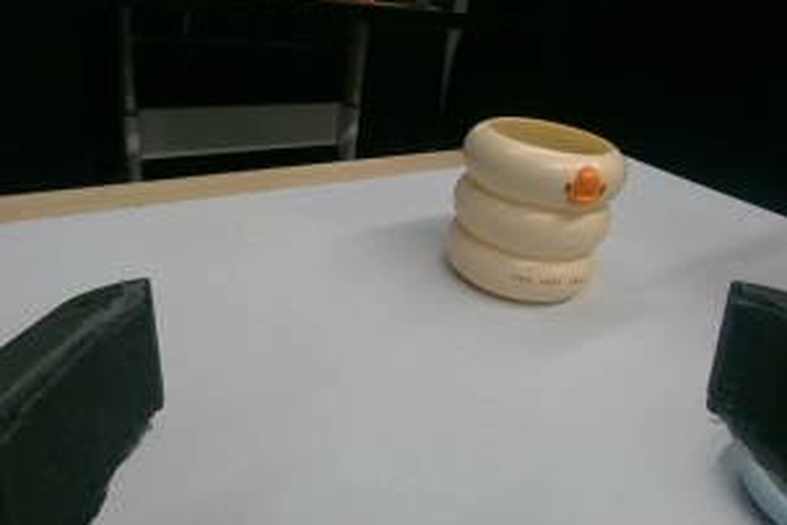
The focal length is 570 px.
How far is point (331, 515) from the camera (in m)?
0.21
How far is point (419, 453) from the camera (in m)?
0.24
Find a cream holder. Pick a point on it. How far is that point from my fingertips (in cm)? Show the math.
Where the fingertips would meet: pixel (432, 300), depth ~ 11.4 cm
Cream holder: pixel (536, 209), depth ~ 33.2 cm
Ahead = object depth - fingertip depth = 33.2 - 11.4 = 21.8 cm
Right of the fingertips ~ 8.0 cm
Down from the fingertips ~ -3.9 cm
Distance = sqrt(ahead**2 + right**2 + down**2) = sqrt(21.8**2 + 8.0**2 + (-3.9)**2) = 23.5 cm
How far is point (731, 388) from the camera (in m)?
0.09
